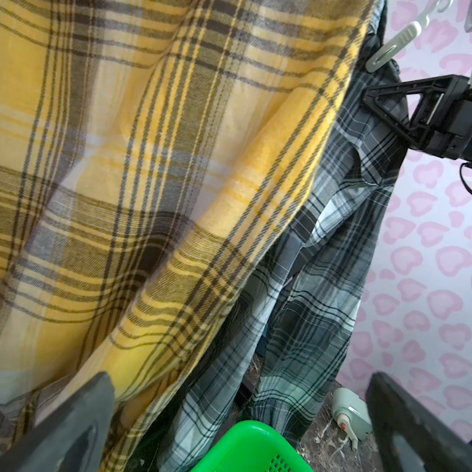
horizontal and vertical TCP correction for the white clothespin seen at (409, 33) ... 17.0 centimetres to the right, 13.7 centimetres up
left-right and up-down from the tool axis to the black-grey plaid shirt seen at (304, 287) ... 9.6 centimetres to the right, 15.3 centimetres down
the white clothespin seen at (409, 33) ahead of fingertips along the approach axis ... 25.7 centimetres
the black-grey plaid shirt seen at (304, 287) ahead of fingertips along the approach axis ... 25.3 centimetres
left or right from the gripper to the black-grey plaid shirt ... right
